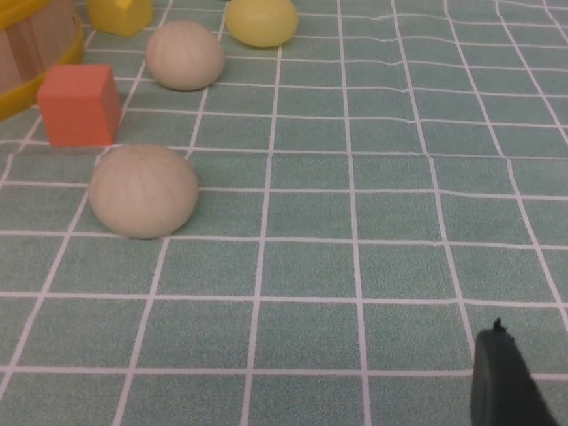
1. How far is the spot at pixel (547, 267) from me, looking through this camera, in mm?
It's 285 mm away.
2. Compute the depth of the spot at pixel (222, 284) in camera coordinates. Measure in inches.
Somewhere near 11 in.
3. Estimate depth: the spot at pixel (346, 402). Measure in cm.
Approximately 23 cm.
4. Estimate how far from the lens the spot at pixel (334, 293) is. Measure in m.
The spot at pixel (334, 293) sits about 0.27 m away.
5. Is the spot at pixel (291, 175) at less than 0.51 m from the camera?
Yes.
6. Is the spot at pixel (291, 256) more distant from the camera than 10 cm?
Yes.
